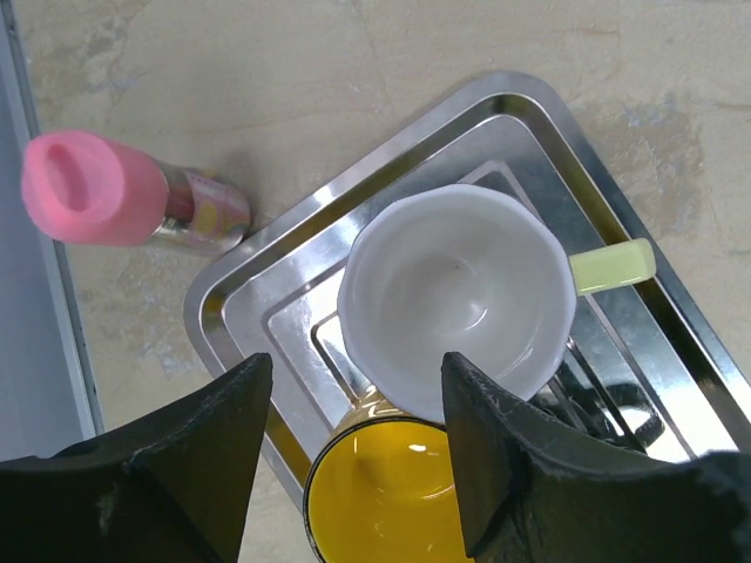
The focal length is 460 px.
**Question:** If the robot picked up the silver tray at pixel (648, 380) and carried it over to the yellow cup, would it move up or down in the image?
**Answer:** down

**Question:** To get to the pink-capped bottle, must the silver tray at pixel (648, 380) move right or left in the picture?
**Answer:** left

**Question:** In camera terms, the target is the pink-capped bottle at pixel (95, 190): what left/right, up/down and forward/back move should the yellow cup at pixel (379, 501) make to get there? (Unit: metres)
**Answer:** left 0.102, up 0.156, back 0.092

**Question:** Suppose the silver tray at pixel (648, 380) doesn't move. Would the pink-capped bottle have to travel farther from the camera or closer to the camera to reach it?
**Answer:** farther

